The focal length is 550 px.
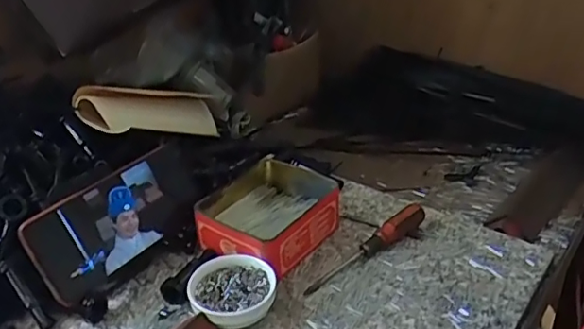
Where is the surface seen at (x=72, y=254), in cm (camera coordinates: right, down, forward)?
(-18.5, 7.6, 46.5)

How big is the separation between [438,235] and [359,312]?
138 millimetres

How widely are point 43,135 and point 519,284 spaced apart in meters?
0.491

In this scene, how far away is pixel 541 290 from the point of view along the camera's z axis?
0.509m

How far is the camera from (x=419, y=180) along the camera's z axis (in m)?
0.723

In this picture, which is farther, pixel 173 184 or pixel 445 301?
pixel 173 184

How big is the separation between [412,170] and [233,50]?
0.311m

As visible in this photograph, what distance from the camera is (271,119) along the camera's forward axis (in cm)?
87.4

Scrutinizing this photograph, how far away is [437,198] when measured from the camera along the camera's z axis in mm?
666

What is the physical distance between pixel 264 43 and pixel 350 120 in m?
0.270

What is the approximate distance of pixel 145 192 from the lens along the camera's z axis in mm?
522

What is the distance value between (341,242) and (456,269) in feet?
0.373

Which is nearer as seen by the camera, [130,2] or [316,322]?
[316,322]

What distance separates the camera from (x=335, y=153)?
77.7 cm

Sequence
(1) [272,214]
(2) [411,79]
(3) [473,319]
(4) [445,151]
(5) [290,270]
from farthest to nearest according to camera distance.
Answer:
(2) [411,79], (4) [445,151], (1) [272,214], (5) [290,270], (3) [473,319]

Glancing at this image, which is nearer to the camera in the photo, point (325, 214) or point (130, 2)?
point (325, 214)

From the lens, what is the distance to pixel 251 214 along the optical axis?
589 mm

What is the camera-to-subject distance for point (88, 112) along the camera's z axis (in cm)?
59.3

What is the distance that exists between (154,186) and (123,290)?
10.0 centimetres

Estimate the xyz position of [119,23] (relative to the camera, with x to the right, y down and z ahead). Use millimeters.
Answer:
(-188, -154, 603)

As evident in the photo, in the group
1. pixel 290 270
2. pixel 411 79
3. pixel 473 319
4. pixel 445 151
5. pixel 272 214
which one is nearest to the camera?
pixel 473 319

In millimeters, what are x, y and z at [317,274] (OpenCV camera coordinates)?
(23, 102, 513)

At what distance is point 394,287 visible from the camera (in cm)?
49.4
